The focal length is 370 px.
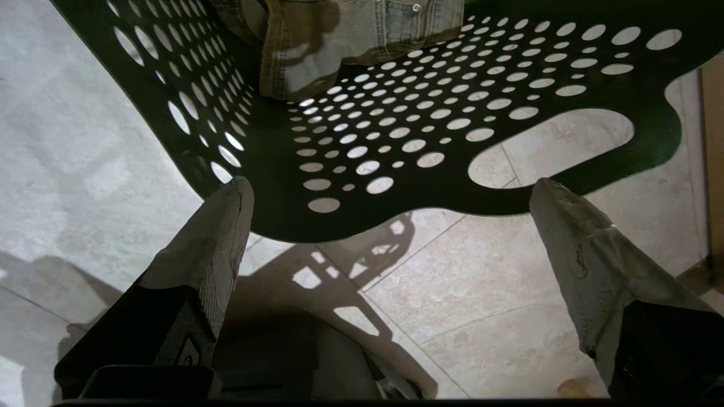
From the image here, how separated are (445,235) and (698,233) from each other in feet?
2.034

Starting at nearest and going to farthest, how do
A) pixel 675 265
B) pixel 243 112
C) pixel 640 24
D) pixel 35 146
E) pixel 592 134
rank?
pixel 640 24 → pixel 243 112 → pixel 35 146 → pixel 592 134 → pixel 675 265

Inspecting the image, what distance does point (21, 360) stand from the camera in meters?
0.525

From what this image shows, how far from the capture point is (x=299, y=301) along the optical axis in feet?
1.974

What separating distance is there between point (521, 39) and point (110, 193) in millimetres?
498

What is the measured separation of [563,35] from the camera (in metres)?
0.310

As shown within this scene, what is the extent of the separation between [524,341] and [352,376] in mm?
486

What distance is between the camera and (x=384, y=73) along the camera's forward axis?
39.8cm

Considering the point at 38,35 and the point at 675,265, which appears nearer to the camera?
the point at 38,35

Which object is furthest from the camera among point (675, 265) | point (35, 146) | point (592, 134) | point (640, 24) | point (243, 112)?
point (675, 265)

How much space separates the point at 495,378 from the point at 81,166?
895 mm

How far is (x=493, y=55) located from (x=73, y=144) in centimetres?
47.0

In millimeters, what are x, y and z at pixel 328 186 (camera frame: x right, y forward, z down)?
(-21, 246, -11)

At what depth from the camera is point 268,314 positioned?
0.597 m

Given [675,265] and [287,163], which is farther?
[675,265]

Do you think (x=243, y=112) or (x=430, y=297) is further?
(x=430, y=297)

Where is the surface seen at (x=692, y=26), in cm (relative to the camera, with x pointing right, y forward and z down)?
(21.9, 23.9, -11.6)

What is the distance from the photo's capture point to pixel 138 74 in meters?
0.172

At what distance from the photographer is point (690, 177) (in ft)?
2.316

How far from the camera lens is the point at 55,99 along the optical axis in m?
0.406

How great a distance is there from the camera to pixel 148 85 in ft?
0.586

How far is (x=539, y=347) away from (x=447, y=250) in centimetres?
43.1

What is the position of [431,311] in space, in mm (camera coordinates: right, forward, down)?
(133, 685, 201)
